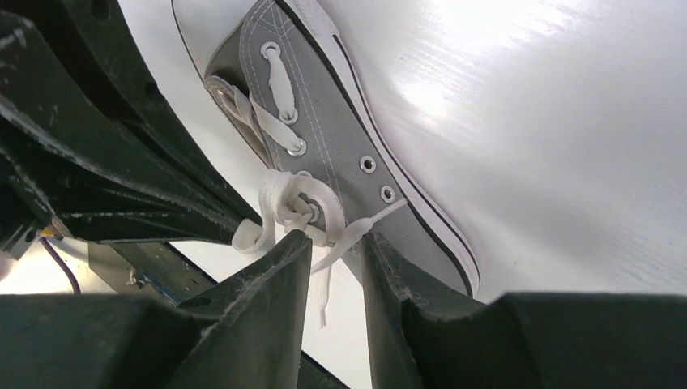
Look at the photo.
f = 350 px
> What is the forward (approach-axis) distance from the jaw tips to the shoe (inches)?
1.2
